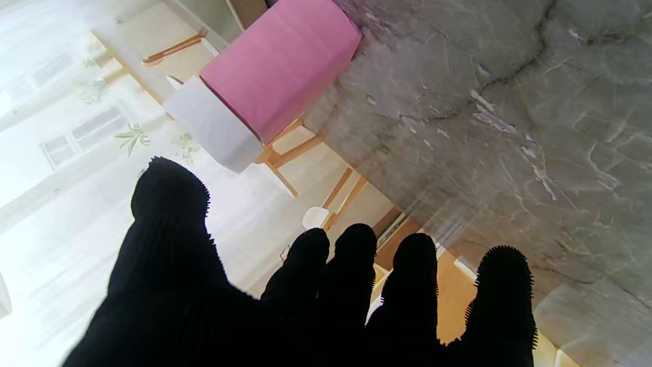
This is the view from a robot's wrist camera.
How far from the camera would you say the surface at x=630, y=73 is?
About 10.9 centimeters
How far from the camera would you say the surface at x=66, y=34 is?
About 69.3 centimeters
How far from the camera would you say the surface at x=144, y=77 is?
About 66.1 centimeters
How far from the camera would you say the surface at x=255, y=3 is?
About 27.3 centimeters
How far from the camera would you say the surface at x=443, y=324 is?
About 44.6 centimeters
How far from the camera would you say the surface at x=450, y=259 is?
About 49.2 centimeters
